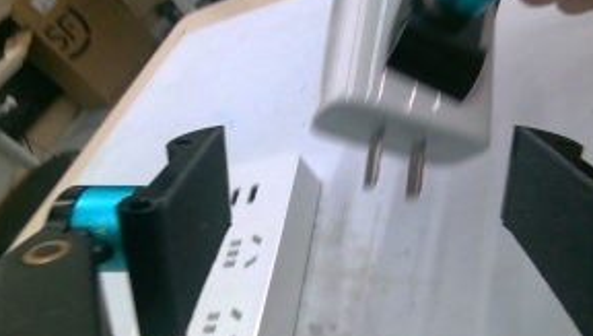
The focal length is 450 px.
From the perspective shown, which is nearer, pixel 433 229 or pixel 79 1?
pixel 433 229

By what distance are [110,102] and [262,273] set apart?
254.0 centimetres

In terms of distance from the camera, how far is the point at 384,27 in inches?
4.66

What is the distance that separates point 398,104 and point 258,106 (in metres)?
0.30

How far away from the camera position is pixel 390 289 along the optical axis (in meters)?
0.22

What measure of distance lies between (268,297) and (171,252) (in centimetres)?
15.3

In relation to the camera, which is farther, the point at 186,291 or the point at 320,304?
the point at 320,304

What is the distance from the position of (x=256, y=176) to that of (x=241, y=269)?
66mm

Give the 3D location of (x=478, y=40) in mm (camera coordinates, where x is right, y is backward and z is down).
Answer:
(47, -111, -33)

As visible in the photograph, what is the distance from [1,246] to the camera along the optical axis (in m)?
1.05

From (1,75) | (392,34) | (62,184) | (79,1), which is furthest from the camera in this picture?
(79,1)

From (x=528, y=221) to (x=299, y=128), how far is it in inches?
10.17

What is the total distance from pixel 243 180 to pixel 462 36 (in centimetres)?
19.9

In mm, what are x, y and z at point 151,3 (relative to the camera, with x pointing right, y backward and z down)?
(-897, -2804, -1025)

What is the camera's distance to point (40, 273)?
0.06 metres

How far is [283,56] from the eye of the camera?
439 millimetres

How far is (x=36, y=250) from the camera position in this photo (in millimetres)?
69

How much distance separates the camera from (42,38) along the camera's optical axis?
226.6 cm

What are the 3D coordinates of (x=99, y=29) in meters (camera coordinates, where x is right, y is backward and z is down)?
(-1.071, -2.490, -0.756)

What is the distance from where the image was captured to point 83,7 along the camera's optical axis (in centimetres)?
242.0

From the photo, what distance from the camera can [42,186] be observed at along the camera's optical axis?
1134 millimetres

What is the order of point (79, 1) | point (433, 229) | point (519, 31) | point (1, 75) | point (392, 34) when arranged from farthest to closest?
point (79, 1)
point (1, 75)
point (519, 31)
point (433, 229)
point (392, 34)
